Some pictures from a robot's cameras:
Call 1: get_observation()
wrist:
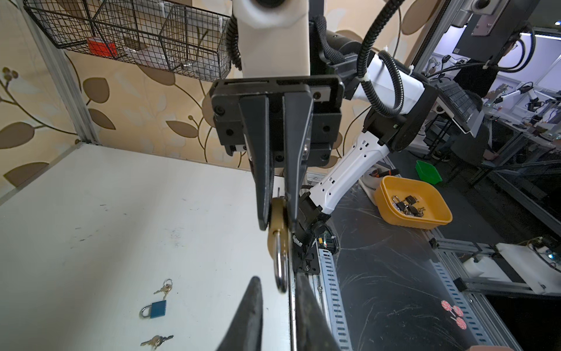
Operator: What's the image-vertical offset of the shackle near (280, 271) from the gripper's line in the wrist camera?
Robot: up: 0.4 inches
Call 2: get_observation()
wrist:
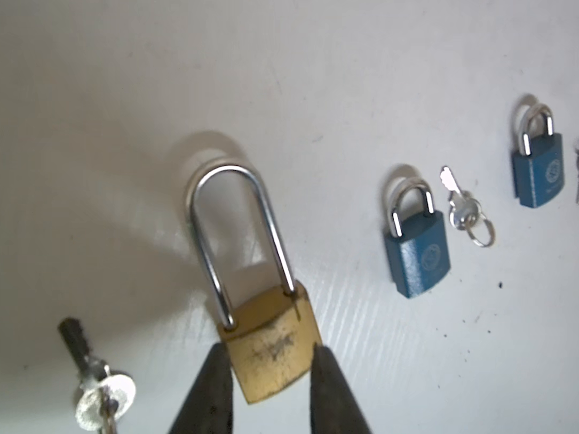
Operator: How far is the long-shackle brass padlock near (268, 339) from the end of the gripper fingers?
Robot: 0.6 inches
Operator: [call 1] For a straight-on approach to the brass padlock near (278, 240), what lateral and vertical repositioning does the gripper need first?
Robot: left: 0.0 inches, then up: 0.6 inches
